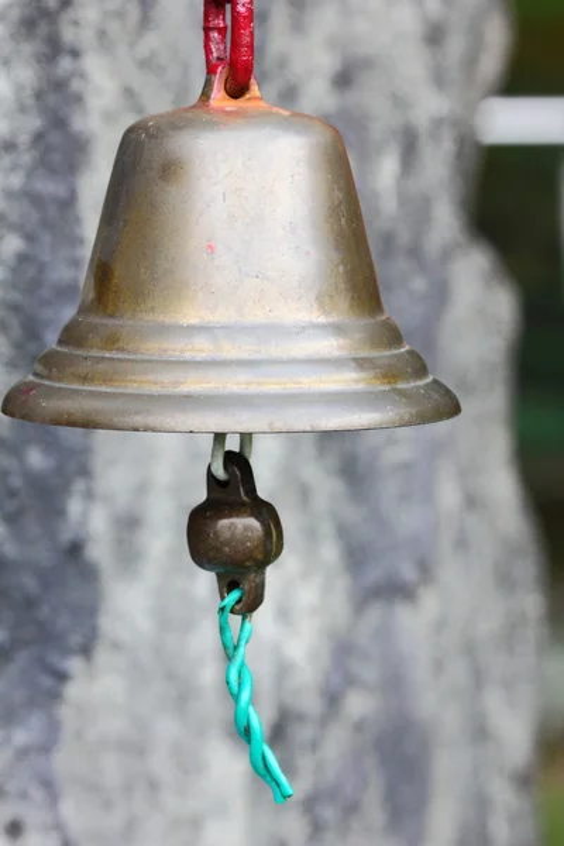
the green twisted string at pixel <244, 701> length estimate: 0.064 m
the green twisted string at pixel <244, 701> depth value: 0.683 m
